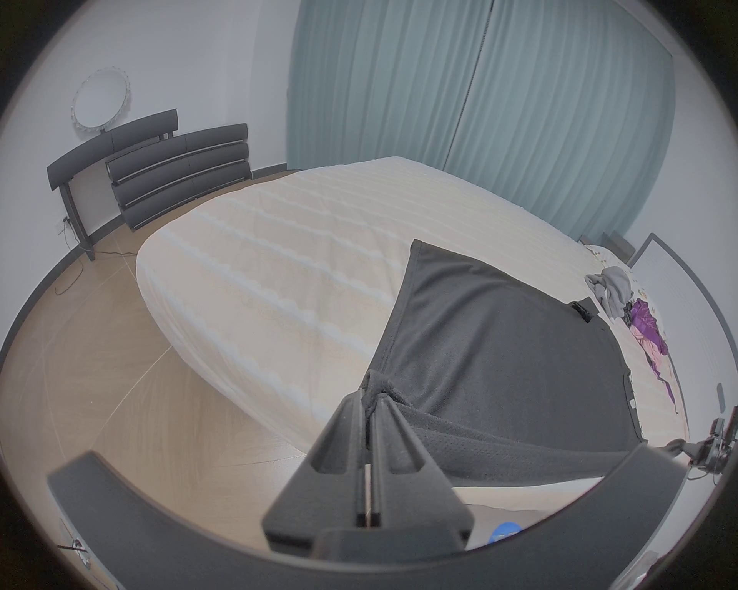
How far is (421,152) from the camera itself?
1314 mm

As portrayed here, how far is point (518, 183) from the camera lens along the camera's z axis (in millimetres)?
1144

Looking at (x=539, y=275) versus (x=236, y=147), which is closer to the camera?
(x=539, y=275)

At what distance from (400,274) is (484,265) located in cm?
17.8

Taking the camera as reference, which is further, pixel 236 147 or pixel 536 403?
pixel 236 147

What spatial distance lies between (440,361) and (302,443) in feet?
0.713

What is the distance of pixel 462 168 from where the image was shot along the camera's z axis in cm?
126.6

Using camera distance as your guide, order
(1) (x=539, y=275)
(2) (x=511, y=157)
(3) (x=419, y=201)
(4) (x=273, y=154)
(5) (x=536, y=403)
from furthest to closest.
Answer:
(4) (x=273, y=154), (2) (x=511, y=157), (3) (x=419, y=201), (1) (x=539, y=275), (5) (x=536, y=403)

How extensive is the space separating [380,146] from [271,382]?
1824 mm

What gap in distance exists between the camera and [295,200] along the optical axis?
1.338 feet

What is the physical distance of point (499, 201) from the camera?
889 mm

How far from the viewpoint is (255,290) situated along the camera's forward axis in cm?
22.5

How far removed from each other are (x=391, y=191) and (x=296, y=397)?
58.2 cm

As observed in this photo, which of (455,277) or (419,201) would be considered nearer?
(455,277)

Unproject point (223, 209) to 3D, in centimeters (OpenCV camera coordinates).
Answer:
(-30.0, -17.6, 33.6)

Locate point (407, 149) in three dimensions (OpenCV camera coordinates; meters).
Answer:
(0.306, -1.154, 1.345)

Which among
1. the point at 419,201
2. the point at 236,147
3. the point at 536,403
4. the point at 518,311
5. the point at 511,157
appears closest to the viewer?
the point at 536,403

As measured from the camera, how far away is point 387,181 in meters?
0.637

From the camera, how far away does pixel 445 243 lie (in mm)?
389

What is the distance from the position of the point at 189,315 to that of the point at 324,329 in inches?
7.08

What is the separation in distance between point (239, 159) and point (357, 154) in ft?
3.536

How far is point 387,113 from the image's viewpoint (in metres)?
1.211

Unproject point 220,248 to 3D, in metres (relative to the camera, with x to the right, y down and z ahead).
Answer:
(-0.230, -0.072, 0.261)
